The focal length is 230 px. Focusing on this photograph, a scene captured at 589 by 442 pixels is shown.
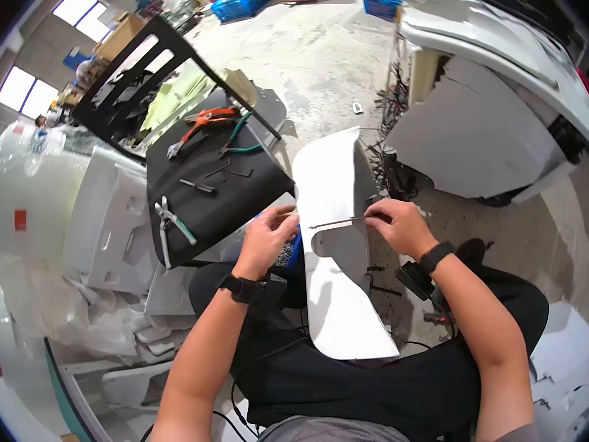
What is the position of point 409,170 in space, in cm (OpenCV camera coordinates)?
(43.2, -19.6, 76.9)

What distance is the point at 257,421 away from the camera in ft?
1.002

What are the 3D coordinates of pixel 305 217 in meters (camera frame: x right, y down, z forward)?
(0.022, -0.007, 0.462)

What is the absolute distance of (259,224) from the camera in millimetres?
345

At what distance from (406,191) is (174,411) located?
914 mm

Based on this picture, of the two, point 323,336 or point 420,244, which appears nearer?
point 420,244

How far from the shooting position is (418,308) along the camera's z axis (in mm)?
679

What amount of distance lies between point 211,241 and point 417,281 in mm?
417

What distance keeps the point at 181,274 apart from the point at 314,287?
1.534 ft

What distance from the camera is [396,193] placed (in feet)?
2.624

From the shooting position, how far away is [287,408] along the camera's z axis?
11.94 inches

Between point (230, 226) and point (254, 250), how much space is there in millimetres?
173

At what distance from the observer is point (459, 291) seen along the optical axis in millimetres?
233

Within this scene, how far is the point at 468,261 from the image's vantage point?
595 millimetres

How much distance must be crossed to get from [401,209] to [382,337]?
0.228m

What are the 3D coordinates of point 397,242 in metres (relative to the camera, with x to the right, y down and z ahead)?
(0.156, 0.031, 0.319)

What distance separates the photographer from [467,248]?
613mm

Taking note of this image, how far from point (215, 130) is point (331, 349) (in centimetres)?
57.3

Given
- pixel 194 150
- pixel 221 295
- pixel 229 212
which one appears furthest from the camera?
pixel 194 150

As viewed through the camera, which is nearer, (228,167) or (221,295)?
(221,295)

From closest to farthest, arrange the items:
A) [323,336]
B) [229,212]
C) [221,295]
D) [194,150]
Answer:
[221,295], [323,336], [229,212], [194,150]

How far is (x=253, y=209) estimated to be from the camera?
0.472 metres
